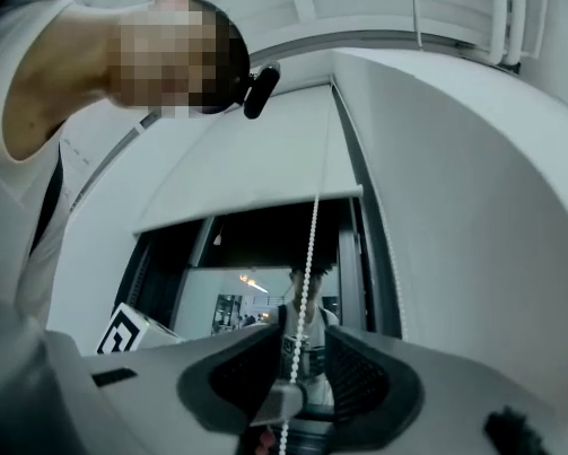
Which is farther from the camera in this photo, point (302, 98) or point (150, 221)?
point (302, 98)

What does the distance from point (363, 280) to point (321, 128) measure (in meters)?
0.484

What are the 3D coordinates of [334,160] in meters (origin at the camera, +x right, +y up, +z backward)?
(0.119, 0.161, -0.384)

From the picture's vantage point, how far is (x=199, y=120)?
0.889 metres

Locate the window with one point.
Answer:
(241, 262)

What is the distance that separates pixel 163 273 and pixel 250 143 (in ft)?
1.949

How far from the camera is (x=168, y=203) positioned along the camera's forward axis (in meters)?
0.541

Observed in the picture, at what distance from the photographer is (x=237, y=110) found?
101.3cm

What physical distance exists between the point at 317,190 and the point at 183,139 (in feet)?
2.739

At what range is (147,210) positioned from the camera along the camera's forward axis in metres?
0.589

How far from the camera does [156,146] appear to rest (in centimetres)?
64.7

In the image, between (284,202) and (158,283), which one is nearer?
(284,202)

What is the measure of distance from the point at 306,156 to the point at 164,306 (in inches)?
28.93

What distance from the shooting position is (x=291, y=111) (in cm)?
68.3

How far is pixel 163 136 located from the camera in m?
0.676

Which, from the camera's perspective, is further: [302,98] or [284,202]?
[302,98]

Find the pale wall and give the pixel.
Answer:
(472, 199)

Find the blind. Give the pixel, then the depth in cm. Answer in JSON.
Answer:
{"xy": [245, 158], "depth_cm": 52.9}

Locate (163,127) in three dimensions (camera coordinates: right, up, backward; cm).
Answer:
(-57.8, 47.7, -67.4)

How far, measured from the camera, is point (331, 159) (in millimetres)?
389
